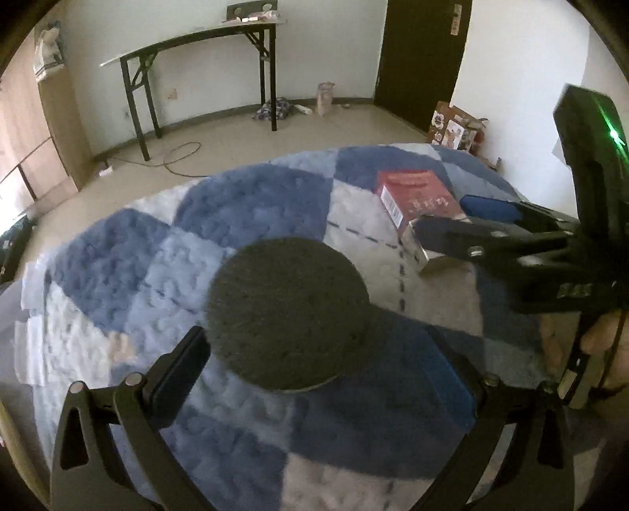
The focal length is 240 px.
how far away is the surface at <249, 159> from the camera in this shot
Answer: around 100.1 centimetres
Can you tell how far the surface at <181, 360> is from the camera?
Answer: around 7.4 centimetres
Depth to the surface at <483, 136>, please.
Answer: around 80.5 centimetres
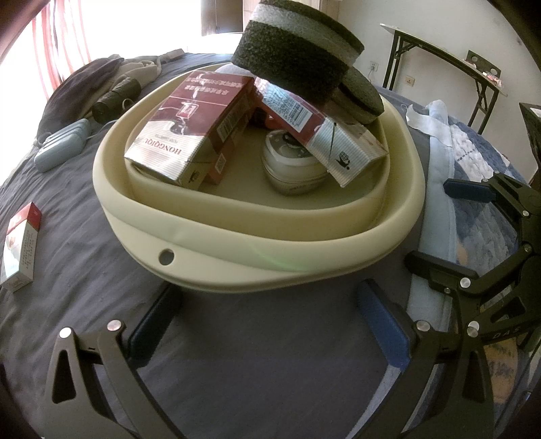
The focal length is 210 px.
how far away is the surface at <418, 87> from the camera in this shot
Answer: around 104.9 centimetres
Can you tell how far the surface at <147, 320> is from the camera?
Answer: around 6.8 centimetres
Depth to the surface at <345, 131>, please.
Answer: around 9.4 centimetres
